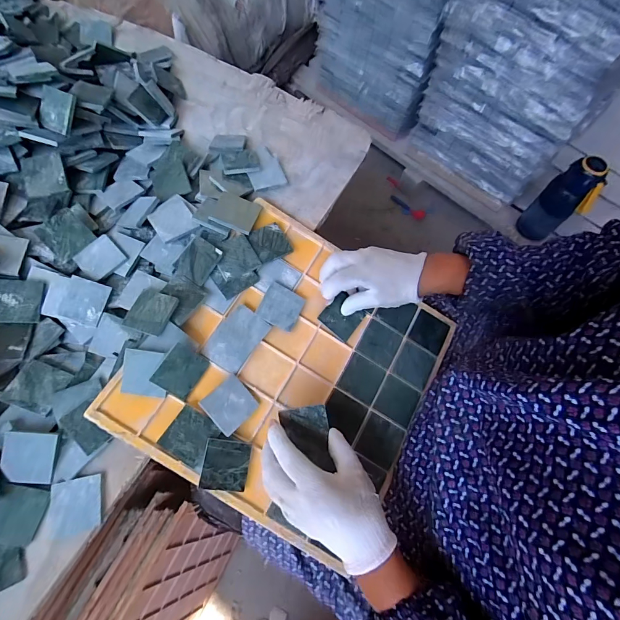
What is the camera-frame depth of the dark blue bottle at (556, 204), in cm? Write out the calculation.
Edge pixels: (525, 239), (604, 160)
Real span across the line of sight ≈ 26.7 cm
Span in pixels = sqrt((604 - 525)^2 + (239 - 160)^2) = 112 px
Focal length ≈ 350 px
Distance from the camera = focal length * real span / span in pixels = 350 * 26.7 / 112 = 83.4 cm
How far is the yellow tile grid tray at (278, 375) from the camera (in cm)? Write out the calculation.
Edge pixels: (85, 414), (344, 573)
Real span across the line of sight ≈ 36.2 cm
Span in pixels = sqrt((344 - 85)^2 + (573 - 414)^2) = 304 px
Distance from the camera = focal length * real span / span in pixels = 350 * 36.2 / 304 = 41.7 cm
